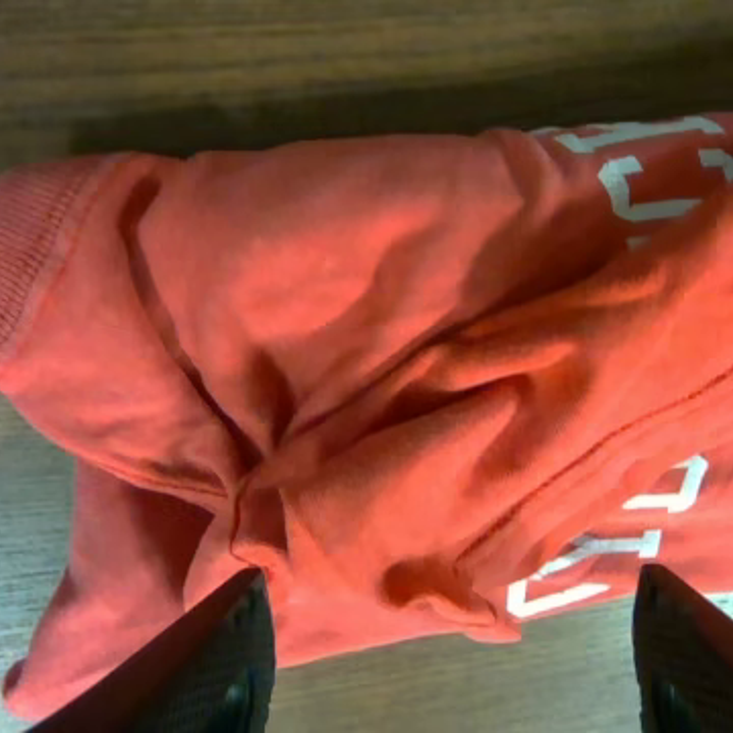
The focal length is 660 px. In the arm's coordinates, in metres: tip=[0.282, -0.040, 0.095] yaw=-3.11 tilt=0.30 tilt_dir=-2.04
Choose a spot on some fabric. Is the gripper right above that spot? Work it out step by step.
Fabric: at (436, 373)
Spot straight below the gripper: (416, 466)
Error right in the picture ≈ 0.006 m
Error up in the picture ≈ 0.020 m
Picture right, in the arm's axes = (cos(yaw), sin(yaw)) = (cos(-3.11), sin(-3.11)) = (-1.000, -0.032)
Picture up, in the arm's axes = (-sin(yaw), cos(yaw)) = (0.032, -1.000)
Move = error right · picture right + error up · picture up = 0.006 · (-1.000, -0.032) + 0.020 · (0.032, -1.000) = (-0.005, -0.020) m
New position = tip + move = (0.282, -0.040) + (-0.005, -0.020) = (0.277, -0.060) m
Distance to move = √((-0.005)² + (-0.020)²) = 0.021 m
Lined up (within 0.02 m)? 0.021 ≥ 0.02, so no
